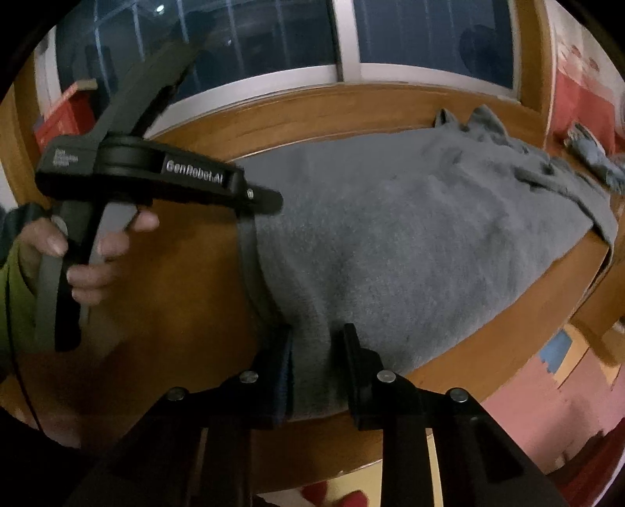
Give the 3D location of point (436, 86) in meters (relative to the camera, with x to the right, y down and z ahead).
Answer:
(0.250, -0.362, 0.338)

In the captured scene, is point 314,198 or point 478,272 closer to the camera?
point 478,272

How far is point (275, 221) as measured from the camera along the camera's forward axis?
0.208 meters

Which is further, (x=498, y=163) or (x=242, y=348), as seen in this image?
(x=498, y=163)

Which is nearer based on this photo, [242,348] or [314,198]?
[242,348]

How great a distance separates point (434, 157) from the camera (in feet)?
0.913

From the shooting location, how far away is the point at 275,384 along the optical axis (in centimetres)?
8.0

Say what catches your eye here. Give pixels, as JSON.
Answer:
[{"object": "window", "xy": [344, 39]}]

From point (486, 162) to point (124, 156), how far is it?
413mm

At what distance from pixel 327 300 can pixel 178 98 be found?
0.513 meters

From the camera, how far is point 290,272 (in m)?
0.173

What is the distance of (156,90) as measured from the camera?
0.292 ft

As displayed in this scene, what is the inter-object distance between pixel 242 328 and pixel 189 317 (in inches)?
1.86

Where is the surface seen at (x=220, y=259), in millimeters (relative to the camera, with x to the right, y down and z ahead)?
(-82, -4, 200)

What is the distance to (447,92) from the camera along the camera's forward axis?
0.341 meters

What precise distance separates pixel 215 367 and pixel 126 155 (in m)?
0.142

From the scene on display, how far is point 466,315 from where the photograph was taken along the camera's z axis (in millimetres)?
149

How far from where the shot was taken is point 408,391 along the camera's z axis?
0.074 m
